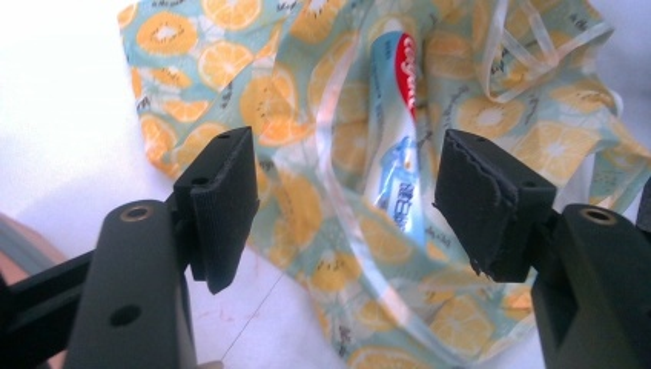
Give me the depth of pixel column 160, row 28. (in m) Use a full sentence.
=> Relative to the camera, pixel column 160, row 28 sits at a depth of 0.271 m.
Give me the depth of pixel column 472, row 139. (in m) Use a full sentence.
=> Relative to the camera, pixel column 472, row 139 sits at a depth of 0.105 m.
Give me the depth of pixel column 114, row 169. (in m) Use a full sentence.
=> Relative to the camera, pixel column 114, row 169 sits at a depth of 0.234 m.
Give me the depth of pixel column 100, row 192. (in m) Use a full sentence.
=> Relative to the camera, pixel column 100, row 192 sits at a depth of 0.226 m.
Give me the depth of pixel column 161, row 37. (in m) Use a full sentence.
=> Relative to the camera, pixel column 161, row 37 sits at a depth of 0.267 m.
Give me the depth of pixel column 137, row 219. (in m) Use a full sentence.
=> Relative to the camera, pixel column 137, row 219 sits at a depth of 0.074 m.
